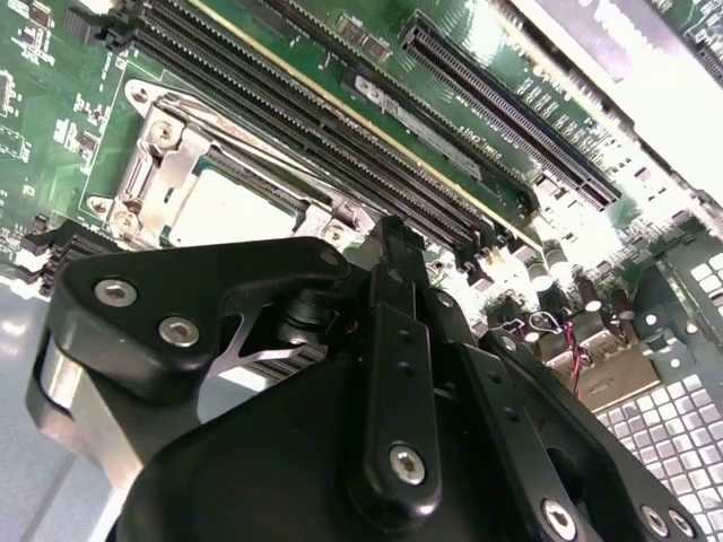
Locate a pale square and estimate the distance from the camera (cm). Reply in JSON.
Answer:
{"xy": [232, 208], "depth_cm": 16.5}

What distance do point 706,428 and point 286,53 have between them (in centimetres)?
17.9

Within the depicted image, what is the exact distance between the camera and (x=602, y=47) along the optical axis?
65 mm

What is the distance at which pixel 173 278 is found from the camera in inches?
3.31

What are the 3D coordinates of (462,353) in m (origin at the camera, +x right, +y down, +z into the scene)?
(0.023, 0.019, 0.099)

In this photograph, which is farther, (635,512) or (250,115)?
(250,115)

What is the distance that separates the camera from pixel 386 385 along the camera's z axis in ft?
0.257

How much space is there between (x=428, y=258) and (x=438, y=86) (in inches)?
2.77

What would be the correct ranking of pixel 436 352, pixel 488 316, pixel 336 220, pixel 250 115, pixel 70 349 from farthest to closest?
pixel 488 316 → pixel 336 220 → pixel 250 115 → pixel 436 352 → pixel 70 349

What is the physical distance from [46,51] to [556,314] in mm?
203

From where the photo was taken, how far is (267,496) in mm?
60

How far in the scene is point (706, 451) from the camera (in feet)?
0.488

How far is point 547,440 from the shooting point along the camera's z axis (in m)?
0.095

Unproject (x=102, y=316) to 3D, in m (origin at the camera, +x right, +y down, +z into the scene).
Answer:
(-0.040, 0.008, 0.069)

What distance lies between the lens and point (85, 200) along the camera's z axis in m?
0.178

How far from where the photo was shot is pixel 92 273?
7.6 centimetres

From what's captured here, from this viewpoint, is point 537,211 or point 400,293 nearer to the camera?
point 400,293

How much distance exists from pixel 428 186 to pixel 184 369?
0.369ft
